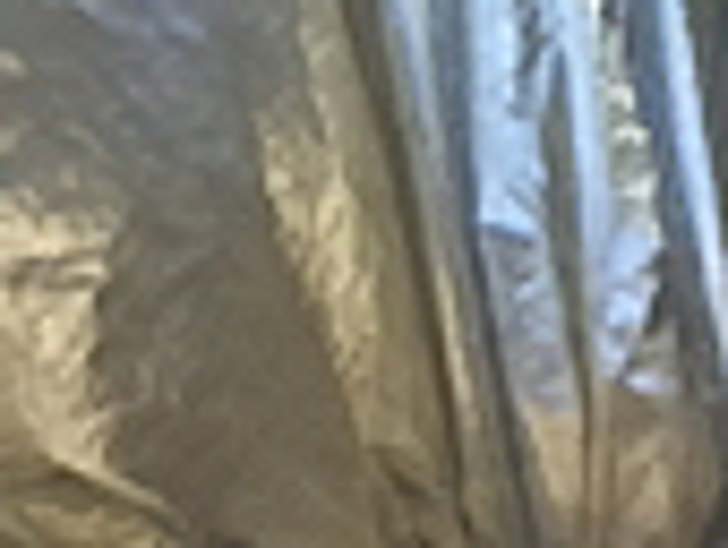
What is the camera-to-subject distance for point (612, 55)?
12.7cm

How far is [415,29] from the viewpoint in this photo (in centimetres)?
12.4

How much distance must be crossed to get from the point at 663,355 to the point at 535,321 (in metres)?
0.022

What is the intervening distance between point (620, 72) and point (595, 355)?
0.154 feet

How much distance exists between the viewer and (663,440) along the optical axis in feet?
0.401

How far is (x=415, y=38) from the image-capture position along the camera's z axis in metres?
0.124

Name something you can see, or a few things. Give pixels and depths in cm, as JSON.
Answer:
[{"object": "trash bag", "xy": [398, 286], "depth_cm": 12.8}]

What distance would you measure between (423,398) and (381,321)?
0.015 m

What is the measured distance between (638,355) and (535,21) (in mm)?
57

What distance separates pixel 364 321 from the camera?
130mm

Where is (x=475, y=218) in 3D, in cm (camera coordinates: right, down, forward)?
(1.8, -0.9, 12.3)

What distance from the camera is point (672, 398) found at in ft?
0.402

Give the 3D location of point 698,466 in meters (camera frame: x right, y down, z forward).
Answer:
(0.054, 0.031, 0.121)

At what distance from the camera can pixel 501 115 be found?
0.407 feet

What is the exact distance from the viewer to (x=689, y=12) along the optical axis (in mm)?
127
